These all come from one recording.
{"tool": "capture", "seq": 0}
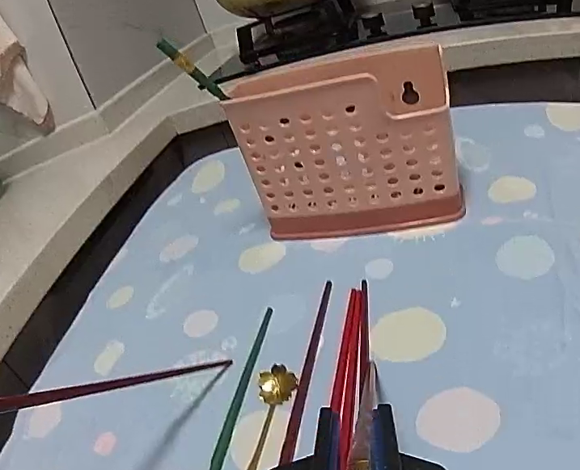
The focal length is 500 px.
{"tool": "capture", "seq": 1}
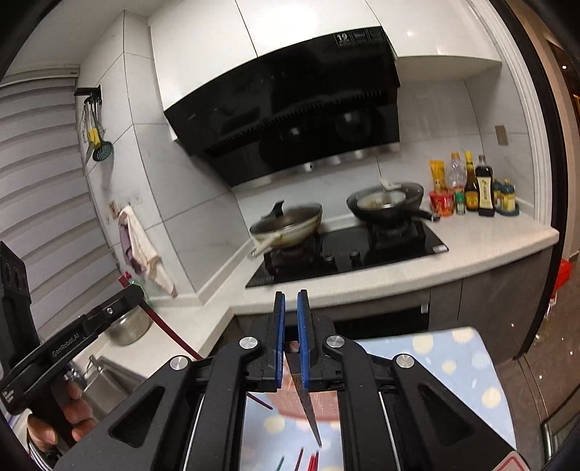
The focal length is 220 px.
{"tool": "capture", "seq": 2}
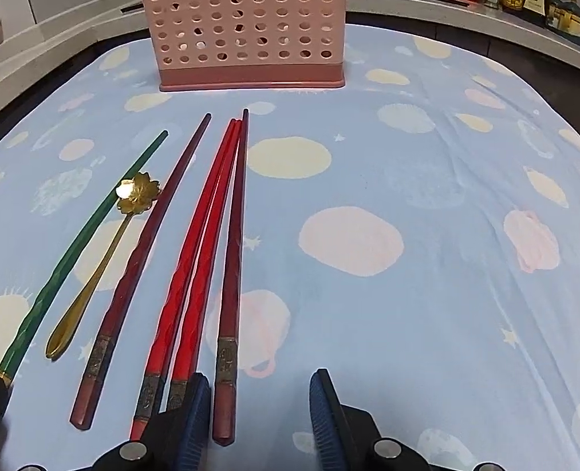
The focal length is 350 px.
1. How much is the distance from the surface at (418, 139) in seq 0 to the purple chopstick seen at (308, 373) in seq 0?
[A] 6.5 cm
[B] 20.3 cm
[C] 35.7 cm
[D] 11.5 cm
[B]
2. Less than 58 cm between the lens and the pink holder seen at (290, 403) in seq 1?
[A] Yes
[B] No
[A]
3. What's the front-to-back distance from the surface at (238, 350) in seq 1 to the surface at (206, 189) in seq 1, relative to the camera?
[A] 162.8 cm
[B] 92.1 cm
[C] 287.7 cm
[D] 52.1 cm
[B]
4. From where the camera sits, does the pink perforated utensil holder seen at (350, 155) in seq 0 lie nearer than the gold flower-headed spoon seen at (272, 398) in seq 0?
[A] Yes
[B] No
[B]
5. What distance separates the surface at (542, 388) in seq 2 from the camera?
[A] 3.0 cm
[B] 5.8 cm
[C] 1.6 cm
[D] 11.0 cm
[D]
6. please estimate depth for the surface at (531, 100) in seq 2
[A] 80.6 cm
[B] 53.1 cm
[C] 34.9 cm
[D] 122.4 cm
[C]
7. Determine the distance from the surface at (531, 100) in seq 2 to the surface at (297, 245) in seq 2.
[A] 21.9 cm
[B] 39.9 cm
[B]
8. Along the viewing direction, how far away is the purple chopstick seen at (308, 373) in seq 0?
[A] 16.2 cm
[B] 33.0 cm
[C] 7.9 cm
[B]
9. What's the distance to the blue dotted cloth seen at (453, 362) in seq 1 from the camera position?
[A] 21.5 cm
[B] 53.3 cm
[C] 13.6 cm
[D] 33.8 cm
[D]
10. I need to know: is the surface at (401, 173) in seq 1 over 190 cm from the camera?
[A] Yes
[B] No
[B]
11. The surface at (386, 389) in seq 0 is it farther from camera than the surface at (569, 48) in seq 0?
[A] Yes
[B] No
[B]
